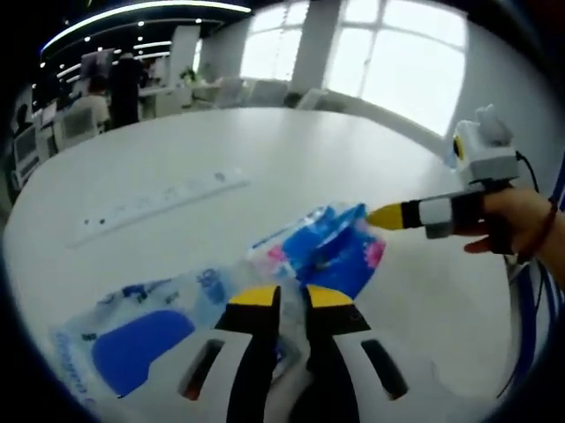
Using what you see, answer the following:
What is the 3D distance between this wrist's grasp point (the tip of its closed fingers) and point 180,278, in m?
0.097

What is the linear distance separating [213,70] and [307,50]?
126.67 inches

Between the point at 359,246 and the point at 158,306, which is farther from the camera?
the point at 359,246

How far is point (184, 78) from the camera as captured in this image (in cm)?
204.9

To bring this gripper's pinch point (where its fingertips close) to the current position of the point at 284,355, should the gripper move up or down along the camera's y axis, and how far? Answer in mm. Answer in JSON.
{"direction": "down", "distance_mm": 58}

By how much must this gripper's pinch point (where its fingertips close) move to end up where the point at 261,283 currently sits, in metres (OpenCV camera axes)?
(-0.022, 0.017, 0.030)

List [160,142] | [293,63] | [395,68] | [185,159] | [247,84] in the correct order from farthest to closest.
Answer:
1. [293,63]
2. [247,84]
3. [395,68]
4. [160,142]
5. [185,159]

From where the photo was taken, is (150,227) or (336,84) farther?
(336,84)

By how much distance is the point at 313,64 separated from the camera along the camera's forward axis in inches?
84.45

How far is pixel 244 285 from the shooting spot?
15.0 cm

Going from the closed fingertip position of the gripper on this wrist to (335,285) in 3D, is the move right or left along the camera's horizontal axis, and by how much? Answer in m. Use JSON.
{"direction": "right", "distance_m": 0.043}

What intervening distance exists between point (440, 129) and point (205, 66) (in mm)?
5516

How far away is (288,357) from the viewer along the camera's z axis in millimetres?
104

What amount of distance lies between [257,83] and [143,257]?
88.70 inches

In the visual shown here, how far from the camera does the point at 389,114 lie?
1.738m

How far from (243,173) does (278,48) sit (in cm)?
351.8

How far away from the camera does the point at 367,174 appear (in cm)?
40.0

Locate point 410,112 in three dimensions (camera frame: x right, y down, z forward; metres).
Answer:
(1.333, -1.040, 1.558)

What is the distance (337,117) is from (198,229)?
3.747 feet

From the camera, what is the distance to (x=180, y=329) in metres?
0.096

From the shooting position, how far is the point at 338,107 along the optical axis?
2180 mm

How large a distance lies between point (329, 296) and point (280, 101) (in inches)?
95.69

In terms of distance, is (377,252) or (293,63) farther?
(293,63)

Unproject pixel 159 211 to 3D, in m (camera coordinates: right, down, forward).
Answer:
(-0.166, 0.006, 0.196)

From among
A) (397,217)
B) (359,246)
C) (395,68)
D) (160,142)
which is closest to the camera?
(397,217)

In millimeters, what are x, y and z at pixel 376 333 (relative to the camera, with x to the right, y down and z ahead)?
(37, 55, 60)

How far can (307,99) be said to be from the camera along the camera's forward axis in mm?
1037
